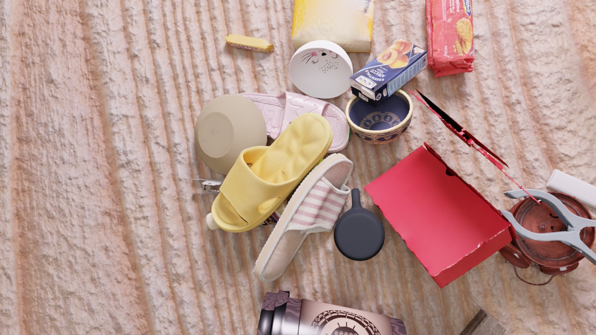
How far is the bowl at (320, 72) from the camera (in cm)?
76.4
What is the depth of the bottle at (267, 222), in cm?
78.0
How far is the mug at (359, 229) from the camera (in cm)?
72.9
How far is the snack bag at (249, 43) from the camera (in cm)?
82.2
